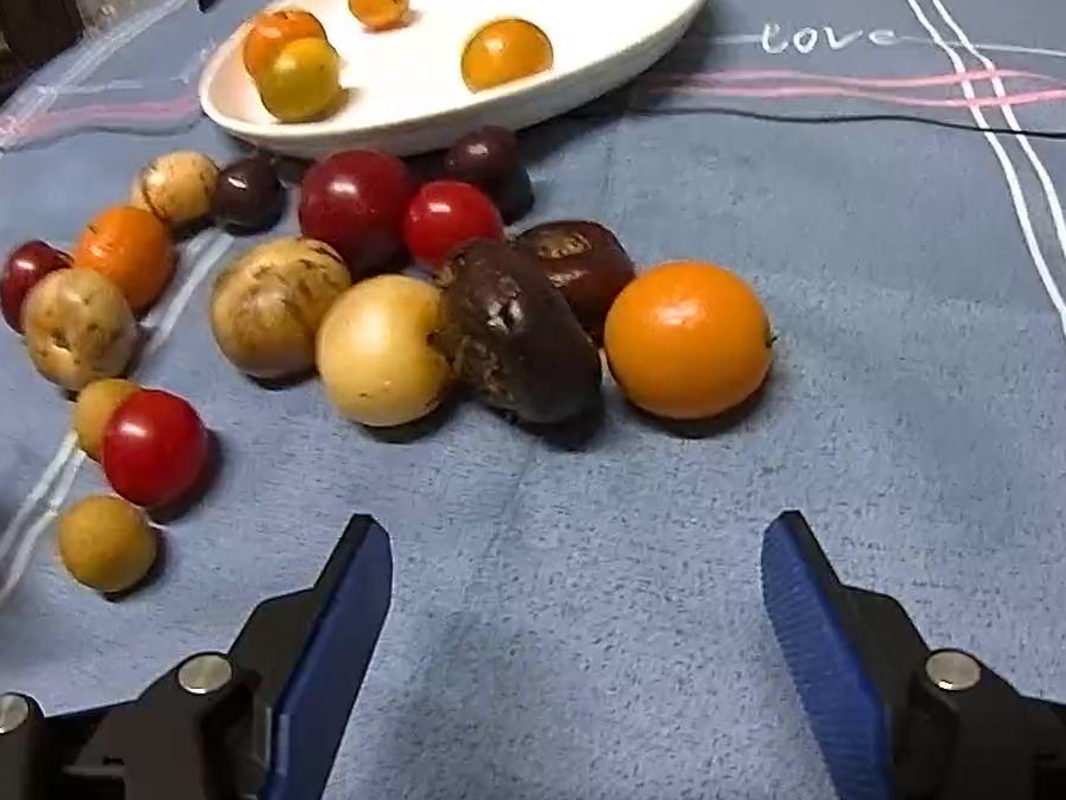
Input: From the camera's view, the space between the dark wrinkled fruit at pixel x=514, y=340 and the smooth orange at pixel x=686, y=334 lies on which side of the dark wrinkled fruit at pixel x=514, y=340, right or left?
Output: right
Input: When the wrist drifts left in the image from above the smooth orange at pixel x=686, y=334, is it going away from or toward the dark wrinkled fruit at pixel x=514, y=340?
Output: toward
